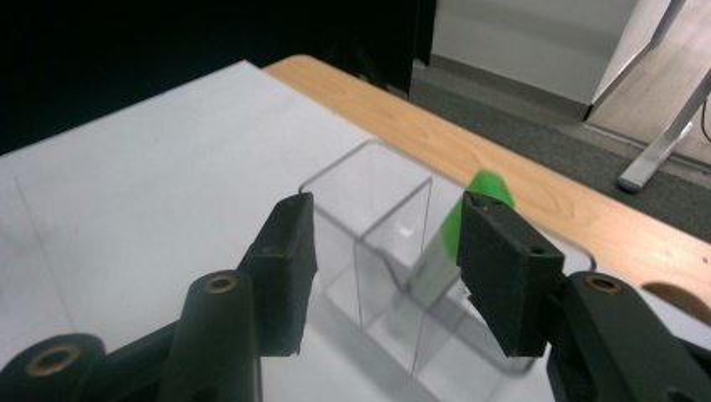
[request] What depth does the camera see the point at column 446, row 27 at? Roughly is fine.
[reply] 173 cm
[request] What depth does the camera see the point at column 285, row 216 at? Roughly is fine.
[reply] 9 cm
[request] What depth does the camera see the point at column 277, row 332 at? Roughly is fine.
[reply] 8 cm
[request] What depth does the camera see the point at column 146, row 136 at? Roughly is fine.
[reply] 40 cm
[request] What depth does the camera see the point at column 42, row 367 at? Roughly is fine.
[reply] 5 cm
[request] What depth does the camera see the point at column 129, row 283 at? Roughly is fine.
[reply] 27 cm
